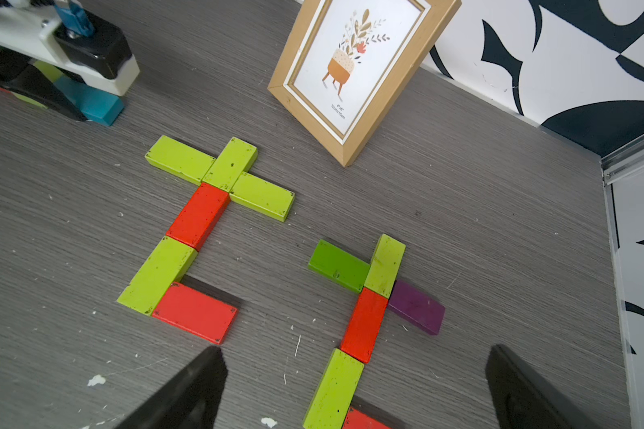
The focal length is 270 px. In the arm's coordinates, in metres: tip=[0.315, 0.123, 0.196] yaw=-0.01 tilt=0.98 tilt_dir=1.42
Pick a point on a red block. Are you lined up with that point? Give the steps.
Red block: pixel (192, 311)
Going straight down, the gripper lands at: (320, 362)
Gap right in the picture ~ -0.112 m
Gap up in the picture ~ 0.034 m
Picture right, in the arm's axes = (cos(yaw), sin(yaw)) = (cos(-0.01), sin(-0.01)) = (1.000, -0.010)
Picture up, in the arm's axes = (-sin(yaw), cos(yaw)) = (0.010, 1.000)
Move = gap right * picture right + gap up * picture up = -0.112 * (1.000, -0.010) + 0.034 * (0.010, 1.000) = (-0.112, 0.035) m
Target = tip + move = (0.315, 0.123) + (-0.112, 0.035) = (0.203, 0.158) m
Length of the move = sqrt((-0.112)**2 + 0.035**2) = 0.117 m
Lined up (within 0.02 m)? 0.117 >= 0.02, so no
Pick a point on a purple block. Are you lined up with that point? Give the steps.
Purple block: pixel (417, 308)
Going straight down, the gripper lands at: (320, 362)
Gap right in the picture ~ 0.095 m
Gap up in the picture ~ 0.046 m
Picture right, in the arm's axes = (cos(yaw), sin(yaw)) = (cos(-0.01), sin(-0.01)) = (1.000, -0.010)
Picture up, in the arm's axes = (-sin(yaw), cos(yaw)) = (0.010, 1.000)
Move = gap right * picture right + gap up * picture up = 0.095 * (1.000, -0.010) + 0.046 * (0.010, 1.000) = (0.095, 0.045) m
Target = tip + move = (0.315, 0.123) + (0.095, 0.045) = (0.410, 0.168) m
Length of the move = sqrt(0.095**2 + 0.045**2) = 0.105 m
Lined up (within 0.02 m)? 0.105 >= 0.02, so no
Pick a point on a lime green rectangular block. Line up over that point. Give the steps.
Lime green rectangular block: pixel (181, 160)
Going straight down, the gripper lands at: (320, 362)
Gap right in the picture ~ -0.162 m
Gap up in the picture ~ 0.170 m
Picture right, in the arm's axes = (cos(yaw), sin(yaw)) = (cos(-0.01), sin(-0.01)) = (1.000, -0.010)
Picture up, in the arm's axes = (-sin(yaw), cos(yaw)) = (0.010, 1.000)
Move = gap right * picture right + gap up * picture up = -0.162 * (1.000, -0.010) + 0.170 * (0.010, 1.000) = (-0.160, 0.172) m
Target = tip + move = (0.315, 0.123) + (-0.160, 0.172) = (0.155, 0.295) m
Length of the move = sqrt((-0.160)**2 + 0.172**2) = 0.235 m
Lined up before moving (within 0.02 m)? 0.235 >= 0.02, so no
